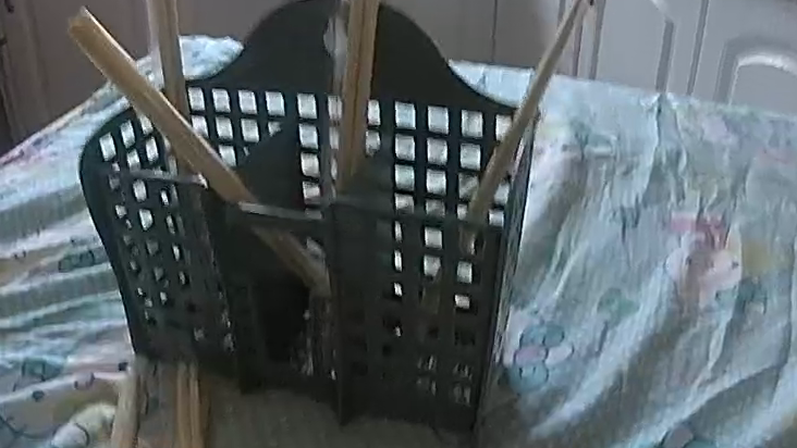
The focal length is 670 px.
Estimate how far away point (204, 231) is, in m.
0.261
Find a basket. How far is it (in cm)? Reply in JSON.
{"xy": [408, 331], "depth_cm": 25.3}
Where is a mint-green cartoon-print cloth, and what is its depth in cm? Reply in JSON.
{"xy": [722, 321], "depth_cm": 33.2}
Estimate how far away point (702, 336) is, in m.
0.322
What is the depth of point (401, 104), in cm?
27.7
